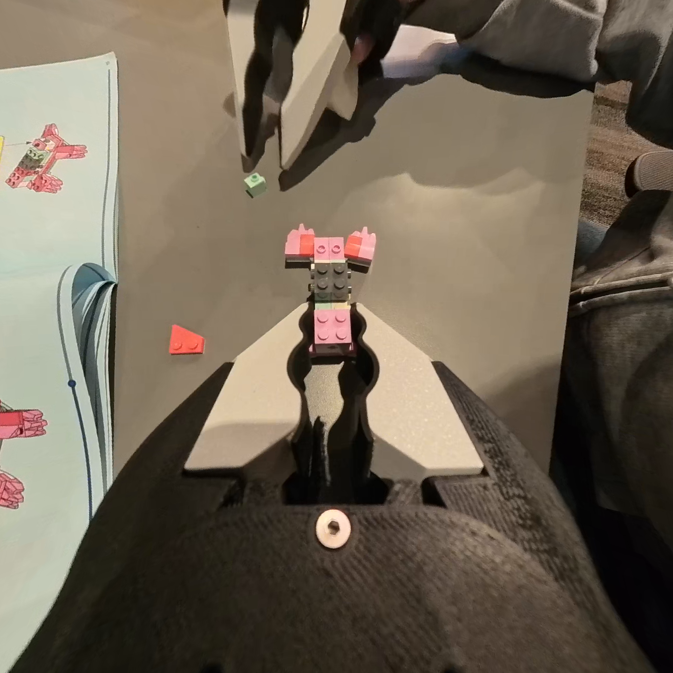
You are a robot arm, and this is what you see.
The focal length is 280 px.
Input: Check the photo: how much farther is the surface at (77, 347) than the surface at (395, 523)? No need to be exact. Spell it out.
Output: Seven centimetres
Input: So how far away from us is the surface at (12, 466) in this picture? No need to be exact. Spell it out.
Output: Twelve centimetres
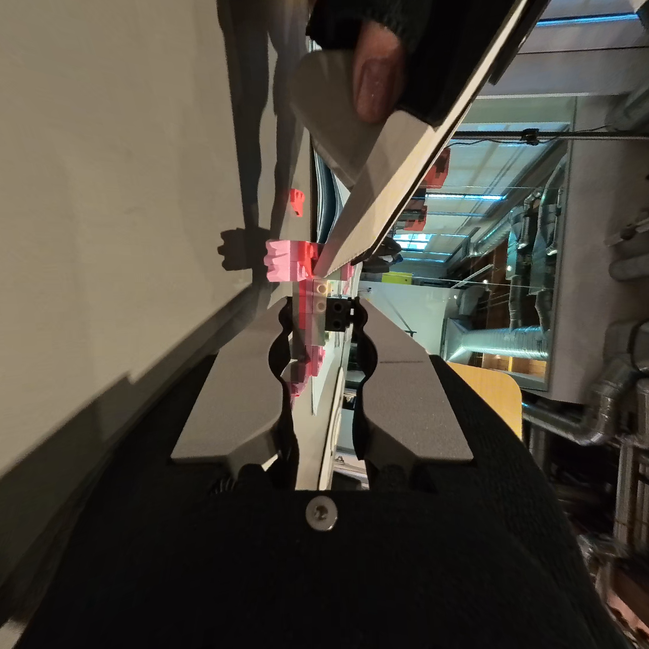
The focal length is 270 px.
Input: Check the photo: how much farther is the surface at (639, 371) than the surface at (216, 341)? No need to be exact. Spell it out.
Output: Two hundred eight centimetres
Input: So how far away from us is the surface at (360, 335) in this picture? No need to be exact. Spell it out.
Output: Eleven centimetres
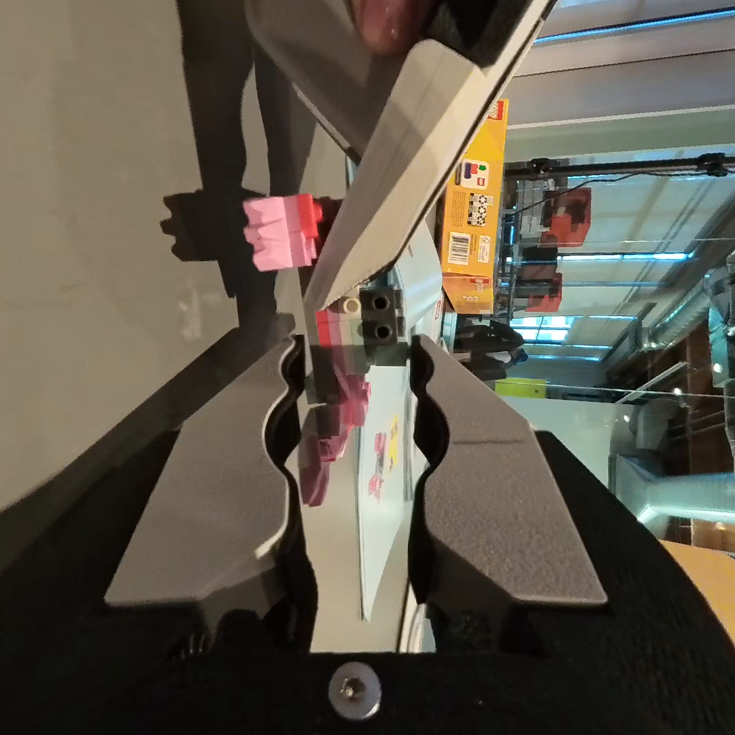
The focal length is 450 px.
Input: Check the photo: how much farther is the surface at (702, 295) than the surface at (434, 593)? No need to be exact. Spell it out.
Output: Four hundred sixty centimetres
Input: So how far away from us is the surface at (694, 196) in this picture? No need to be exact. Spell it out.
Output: Four hundred thirty-four centimetres
